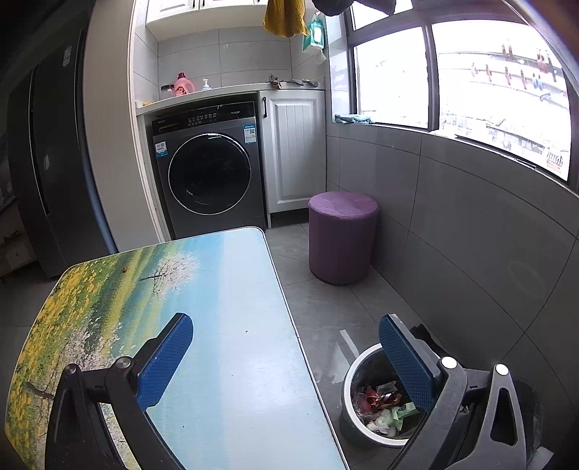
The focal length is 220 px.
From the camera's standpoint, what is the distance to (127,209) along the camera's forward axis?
3.370 ft

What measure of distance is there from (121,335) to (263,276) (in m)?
0.248

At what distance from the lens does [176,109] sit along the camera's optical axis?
3.092ft

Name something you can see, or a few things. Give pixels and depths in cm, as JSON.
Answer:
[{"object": "round trash bin", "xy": [352, 379], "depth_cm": 37.8}, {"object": "purple stool", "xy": [342, 235], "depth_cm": 85.4}]

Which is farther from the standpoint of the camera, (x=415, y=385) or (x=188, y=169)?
(x=188, y=169)

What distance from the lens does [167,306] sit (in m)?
0.299

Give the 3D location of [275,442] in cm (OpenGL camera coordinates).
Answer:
(-0.9, -17.3, -14.7)

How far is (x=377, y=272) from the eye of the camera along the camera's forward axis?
1044 mm

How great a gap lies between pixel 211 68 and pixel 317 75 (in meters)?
0.880

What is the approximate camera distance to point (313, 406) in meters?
0.177

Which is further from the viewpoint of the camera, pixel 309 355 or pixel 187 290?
pixel 309 355

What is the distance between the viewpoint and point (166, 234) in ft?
4.171

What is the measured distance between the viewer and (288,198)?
142.1 cm

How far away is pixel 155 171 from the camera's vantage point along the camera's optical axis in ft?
3.566

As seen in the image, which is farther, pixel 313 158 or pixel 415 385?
pixel 313 158

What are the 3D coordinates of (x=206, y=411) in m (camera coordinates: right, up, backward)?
(-0.080, -0.161, -0.171)

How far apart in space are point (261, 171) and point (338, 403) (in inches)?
47.10

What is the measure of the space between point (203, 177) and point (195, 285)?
3.220ft
